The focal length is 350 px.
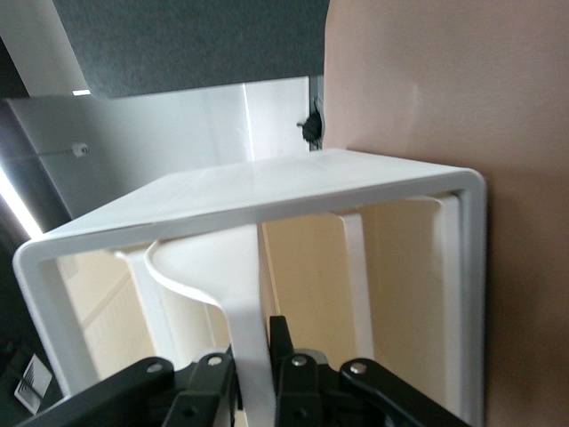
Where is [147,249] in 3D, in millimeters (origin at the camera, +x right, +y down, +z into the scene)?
(-84, 19, 206)

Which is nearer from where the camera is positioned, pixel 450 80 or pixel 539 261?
pixel 539 261

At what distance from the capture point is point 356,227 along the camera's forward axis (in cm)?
22.3

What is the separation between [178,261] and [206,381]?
0.078 m

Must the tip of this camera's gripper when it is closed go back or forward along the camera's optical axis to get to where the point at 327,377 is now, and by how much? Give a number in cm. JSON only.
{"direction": "back", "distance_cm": 5.0}

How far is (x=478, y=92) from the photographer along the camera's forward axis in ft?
0.741

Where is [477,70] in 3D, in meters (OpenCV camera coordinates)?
(0.124, -0.096, 0.223)

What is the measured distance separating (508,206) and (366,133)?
0.850 ft

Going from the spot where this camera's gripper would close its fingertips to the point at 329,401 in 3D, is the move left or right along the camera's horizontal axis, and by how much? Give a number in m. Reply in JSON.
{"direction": "right", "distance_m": 0.021}

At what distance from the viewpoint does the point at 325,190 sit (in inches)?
8.38

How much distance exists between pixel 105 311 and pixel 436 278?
9.99 inches

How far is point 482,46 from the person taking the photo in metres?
0.216

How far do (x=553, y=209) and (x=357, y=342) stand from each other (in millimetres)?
149

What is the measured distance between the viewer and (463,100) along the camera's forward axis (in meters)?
0.243

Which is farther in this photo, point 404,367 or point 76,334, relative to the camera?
point 404,367

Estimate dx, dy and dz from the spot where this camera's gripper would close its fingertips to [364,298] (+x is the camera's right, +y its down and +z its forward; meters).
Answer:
(0.063, -0.006, 0.074)

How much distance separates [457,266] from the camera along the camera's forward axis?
0.242 metres

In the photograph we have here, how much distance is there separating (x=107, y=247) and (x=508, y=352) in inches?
10.61

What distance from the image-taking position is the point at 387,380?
107 mm

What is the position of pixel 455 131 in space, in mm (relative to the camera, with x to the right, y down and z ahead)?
(126, -65, 257)

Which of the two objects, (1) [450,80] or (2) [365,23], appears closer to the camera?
(1) [450,80]

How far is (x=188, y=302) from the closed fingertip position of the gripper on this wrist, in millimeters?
68

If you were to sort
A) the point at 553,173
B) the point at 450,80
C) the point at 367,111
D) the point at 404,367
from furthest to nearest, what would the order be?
1. the point at 367,111
2. the point at 404,367
3. the point at 450,80
4. the point at 553,173

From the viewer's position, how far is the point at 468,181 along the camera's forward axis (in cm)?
21.8

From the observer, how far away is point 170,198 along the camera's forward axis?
27.9 centimetres

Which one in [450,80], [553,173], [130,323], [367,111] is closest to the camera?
[553,173]

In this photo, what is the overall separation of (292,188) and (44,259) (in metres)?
0.158
